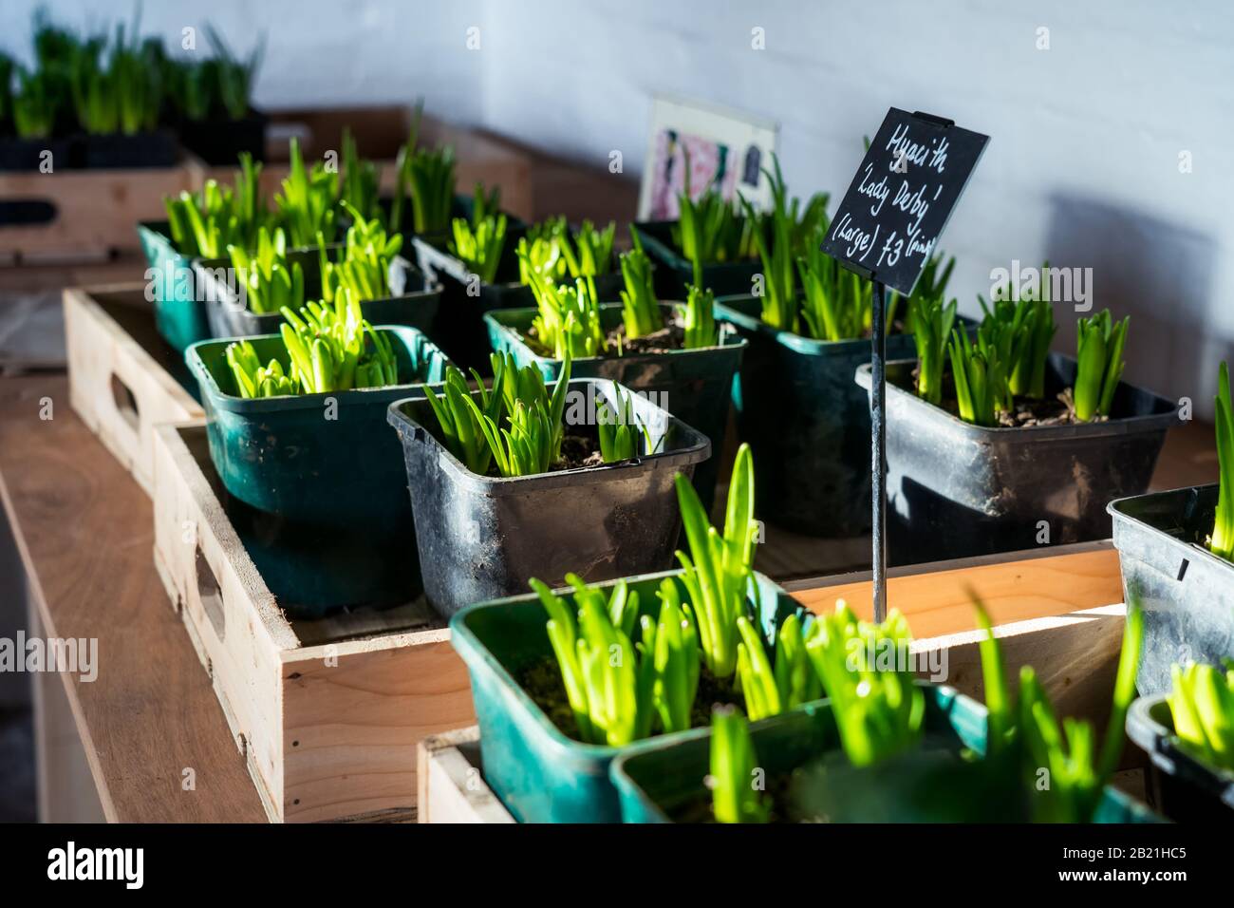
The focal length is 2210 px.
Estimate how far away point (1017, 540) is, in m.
1.016
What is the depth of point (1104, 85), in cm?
129.0
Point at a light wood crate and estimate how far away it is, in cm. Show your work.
Pixel: (299, 671)
Edge pixels: (155, 456), (414, 808)
Size in the image = √((414 − 155)² + (808 − 456)²) = 437 px
True size ≈ 17.9 cm
Depth = focal length × true size / size in the image = 2210 × 17.9 / 437 = 90.5 cm
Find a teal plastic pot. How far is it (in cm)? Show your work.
Pixel: (854, 791)
Edge pixels: (609, 768), (1158, 817)
Size in the image = √((1158 − 609)² + (817 − 768)²) = 551 px
True size ≈ 18.1 cm
Depth = focal length × true size / size in the image = 2210 × 18.1 / 551 = 72.6 cm
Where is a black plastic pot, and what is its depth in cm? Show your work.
Pixel: (543, 508)
Edge pixels: (418, 525), (706, 459)
Size in the image = √((706 − 418)² + (525 − 459)²) = 295 px
True size ≈ 12.4 cm
Depth = focal length × true size / size in the image = 2210 × 12.4 / 295 = 92.9 cm
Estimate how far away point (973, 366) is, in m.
1.004
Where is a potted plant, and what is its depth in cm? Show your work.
Pixel: (888, 756)
Edge pixels: (611, 771), (1122, 742)
Size in the image = √((1122 − 611)² + (771 − 742)²) = 512 px
True size ≈ 16.6 cm
Depth = focal length × true size / size in the image = 2210 × 16.6 / 512 = 71.7 cm
